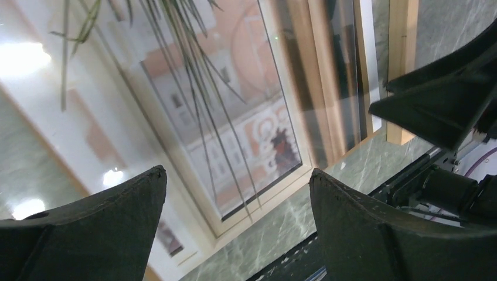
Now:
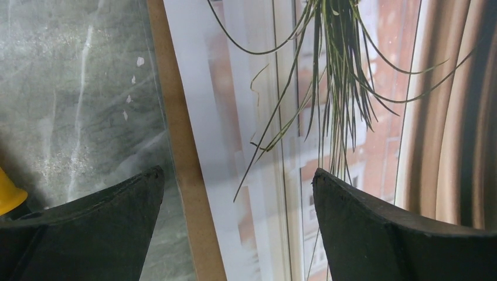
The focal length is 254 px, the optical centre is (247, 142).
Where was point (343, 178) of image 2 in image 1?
[207, 71]
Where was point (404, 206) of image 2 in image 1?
[295, 99]
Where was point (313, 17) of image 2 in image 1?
out of view
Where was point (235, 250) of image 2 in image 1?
[100, 175]
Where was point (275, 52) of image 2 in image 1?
out of view
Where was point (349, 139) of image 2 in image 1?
[192, 20]
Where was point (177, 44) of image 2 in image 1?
out of view
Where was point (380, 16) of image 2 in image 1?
out of view
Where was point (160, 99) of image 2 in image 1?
out of view
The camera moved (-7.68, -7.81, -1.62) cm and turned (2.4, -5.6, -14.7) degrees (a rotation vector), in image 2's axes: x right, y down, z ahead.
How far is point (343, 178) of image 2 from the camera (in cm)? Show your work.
Same point in image 1: (207, 71)
Lens distortion: small
Corrected for the turn = (207, 71) rotated by (-2.4, 5.6, 14.7) degrees = (250, 78)
Shift in y = 78 - 178 = -100 px
Pixels from centre = 78 - 142 = -64 px
Depth = (focal length × move down - pixels from centre × move ahead) / shift = (254 × (-7.81) - (-64) × (-1.62)) / (-100) = (-1983.74 - 103.68) / (-100) = -2087.42 / (-100) = 20.9 cm
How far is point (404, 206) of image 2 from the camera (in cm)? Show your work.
Same point in image 1: (295, 99)
Lens distortion: small
Corrected for the turn = (295, 99) rotated by (-2.4, 5.6, 14.7) degrees = (329, 126)
Shift in y = 126 - 206 = -80 px
Pixels from centre = 126 - 142 = -16 px
Depth = (focal length × move down - pixels from centre × move ahead) / shift = (254 × (-7.81) - (-16) × (-1.62)) / (-80) = (-1983.74 - 25.92) / (-80) = -2009.66 / (-80) = 25.1 cm
